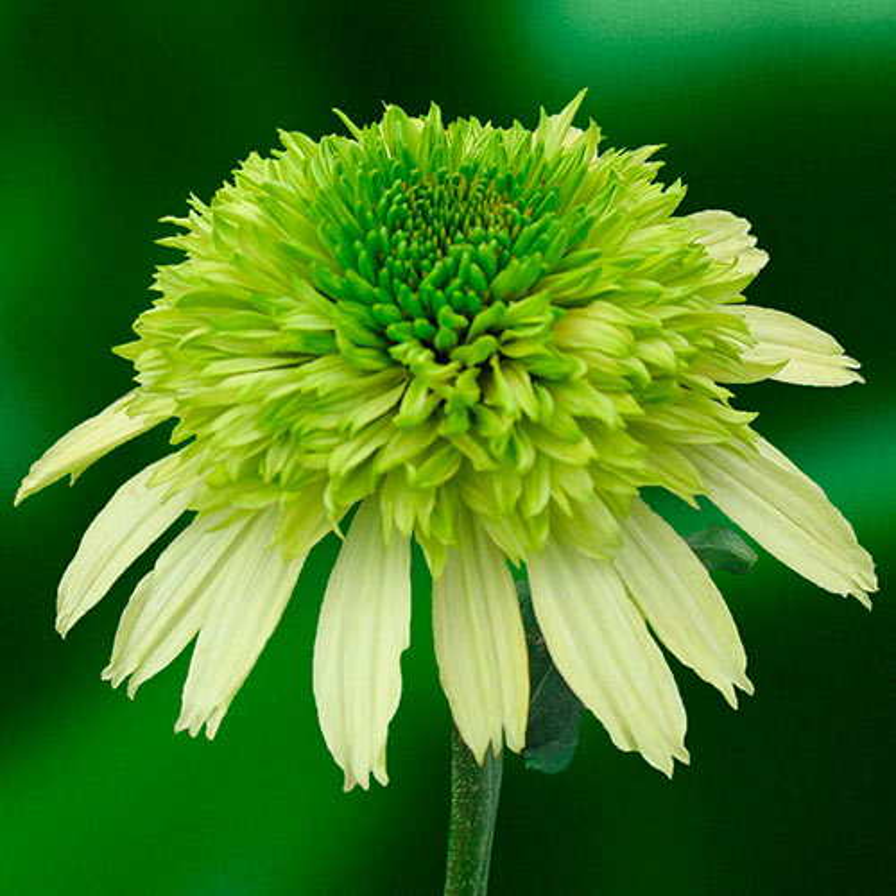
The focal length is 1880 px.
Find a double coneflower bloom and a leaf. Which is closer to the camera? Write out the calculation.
Double coneflower bloom: pixel (448, 432), depth ≈ 16.7 cm
Leaf: pixel (547, 703), depth ≈ 19.5 cm
Depths: 16.7 < 19.5
Closer to the camera: double coneflower bloom
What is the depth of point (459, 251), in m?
0.173
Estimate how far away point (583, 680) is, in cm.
16.6
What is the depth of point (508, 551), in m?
0.167
